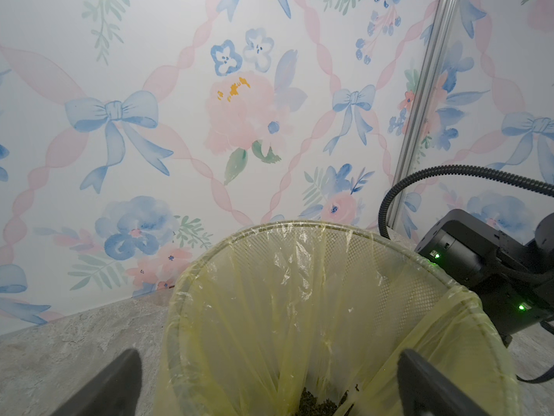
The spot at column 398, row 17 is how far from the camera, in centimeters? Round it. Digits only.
64
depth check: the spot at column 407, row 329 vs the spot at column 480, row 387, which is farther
spot at column 407, row 329
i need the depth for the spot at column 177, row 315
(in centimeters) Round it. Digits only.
20
